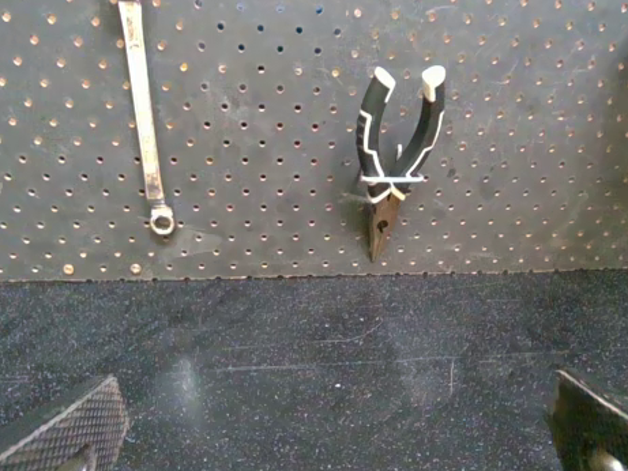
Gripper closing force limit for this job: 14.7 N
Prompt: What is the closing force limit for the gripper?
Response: The gripper's closing force limit is 14.7 N.

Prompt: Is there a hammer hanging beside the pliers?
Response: No, there is no hammer beside the pliers.

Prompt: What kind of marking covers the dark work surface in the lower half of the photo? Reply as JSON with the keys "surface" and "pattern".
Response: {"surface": "dark work surface", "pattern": "fine light speckles"}

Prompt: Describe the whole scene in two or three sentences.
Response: A grey pegboard stands upright behind a dark work surface, with a metal wrench hanging at the left and a pair of pliers with black and white handles right of centre. The surface in front is mostly bare, with some scratches. Parts of the gripper show at the lower left and lower right corners.

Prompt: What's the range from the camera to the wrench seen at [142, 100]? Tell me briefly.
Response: Roughly 11.9 in from the viewpoint.

